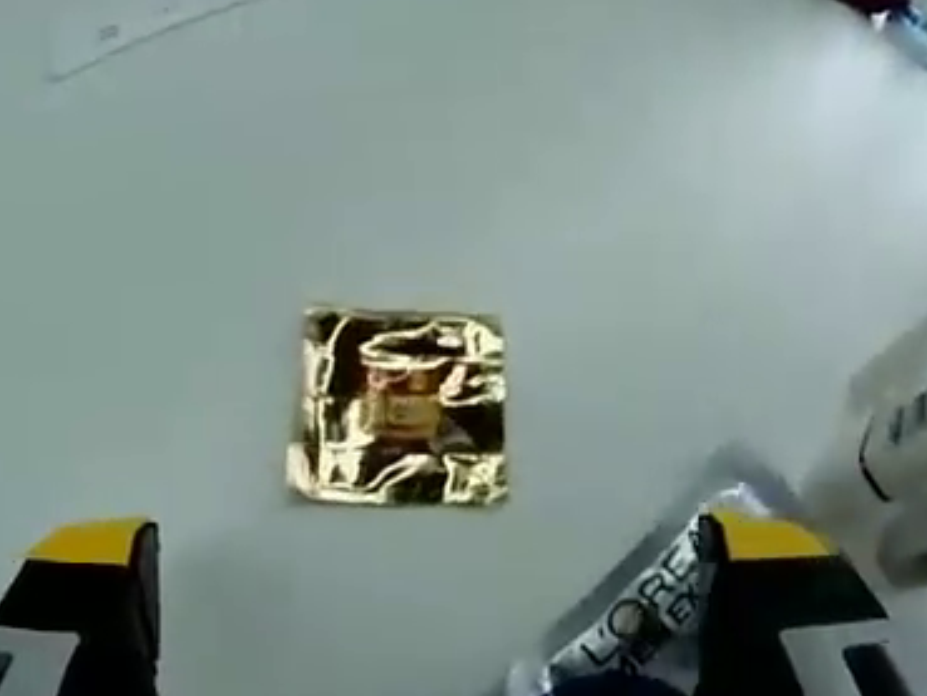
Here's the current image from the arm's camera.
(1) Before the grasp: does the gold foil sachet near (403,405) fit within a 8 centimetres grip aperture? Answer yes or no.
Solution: yes
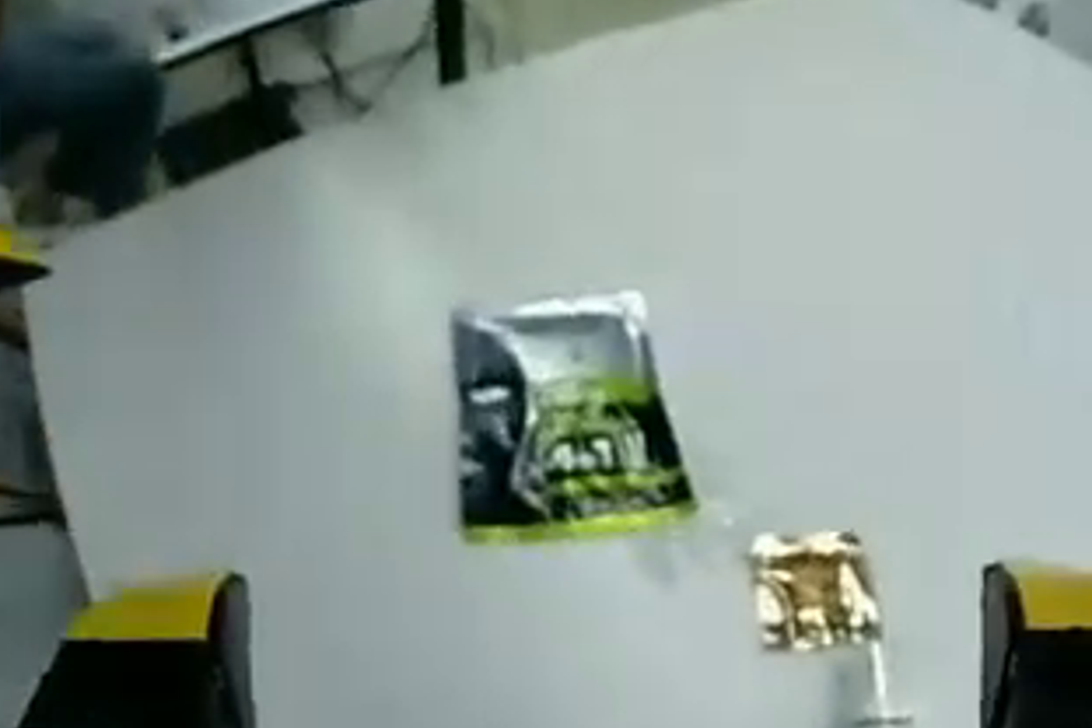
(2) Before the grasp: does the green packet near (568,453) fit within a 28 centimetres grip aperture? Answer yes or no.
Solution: yes
